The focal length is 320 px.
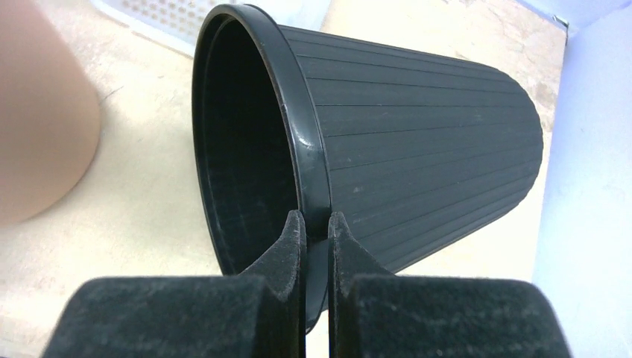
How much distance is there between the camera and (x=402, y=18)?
0.490 metres

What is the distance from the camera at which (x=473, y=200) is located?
0.208 m

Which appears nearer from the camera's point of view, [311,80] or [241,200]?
[311,80]

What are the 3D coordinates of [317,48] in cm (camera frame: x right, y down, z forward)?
(-0.2, -6.7, 15.9)

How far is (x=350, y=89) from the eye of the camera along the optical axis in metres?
0.159

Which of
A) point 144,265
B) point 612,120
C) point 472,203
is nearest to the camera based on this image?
point 472,203

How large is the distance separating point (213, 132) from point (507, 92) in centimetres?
24.4

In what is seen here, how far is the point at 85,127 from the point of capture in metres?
0.291

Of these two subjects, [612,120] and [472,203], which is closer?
[472,203]

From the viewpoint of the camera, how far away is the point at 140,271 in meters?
0.343

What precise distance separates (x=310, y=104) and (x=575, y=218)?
1.794 feet

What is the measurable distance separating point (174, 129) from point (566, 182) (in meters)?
0.600

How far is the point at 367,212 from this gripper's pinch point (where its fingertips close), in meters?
0.024

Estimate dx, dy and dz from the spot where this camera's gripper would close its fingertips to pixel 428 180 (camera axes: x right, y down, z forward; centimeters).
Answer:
(6.0, -1.7, 3.0)

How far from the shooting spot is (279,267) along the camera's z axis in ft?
0.273

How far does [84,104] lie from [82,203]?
0.363ft

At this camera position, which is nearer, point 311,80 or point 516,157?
point 311,80

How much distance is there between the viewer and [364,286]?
0.114 feet

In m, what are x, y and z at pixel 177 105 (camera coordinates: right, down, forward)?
(-0.169, -0.092, 0.375)

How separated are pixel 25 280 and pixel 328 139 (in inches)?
14.06

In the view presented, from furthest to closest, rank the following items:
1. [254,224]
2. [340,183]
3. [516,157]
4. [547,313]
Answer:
[254,224], [516,157], [340,183], [547,313]

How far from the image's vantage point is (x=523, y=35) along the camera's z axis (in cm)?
56.9

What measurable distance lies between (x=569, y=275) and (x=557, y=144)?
0.231 metres

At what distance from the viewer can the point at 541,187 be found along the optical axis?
0.533 m

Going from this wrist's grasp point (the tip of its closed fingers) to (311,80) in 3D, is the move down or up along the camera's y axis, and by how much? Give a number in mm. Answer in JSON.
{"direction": "up", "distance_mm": 63}

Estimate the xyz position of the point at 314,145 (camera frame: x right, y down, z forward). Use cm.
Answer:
(-0.3, -1.6, 13.3)

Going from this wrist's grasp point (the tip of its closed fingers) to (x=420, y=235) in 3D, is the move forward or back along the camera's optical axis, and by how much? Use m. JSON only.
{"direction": "forward", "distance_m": 0.031}
